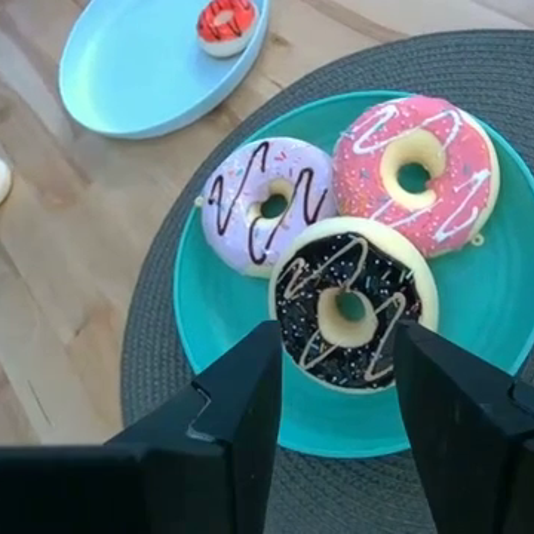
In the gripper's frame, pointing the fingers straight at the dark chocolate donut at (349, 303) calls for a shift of 1.1 centimeters right and 4.2 centimeters down.
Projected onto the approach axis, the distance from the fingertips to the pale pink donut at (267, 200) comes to 18.4 centimeters.
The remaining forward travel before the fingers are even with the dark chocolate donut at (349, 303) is 11.4 centimeters.
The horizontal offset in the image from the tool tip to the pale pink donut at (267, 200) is 3.2 centimeters left.
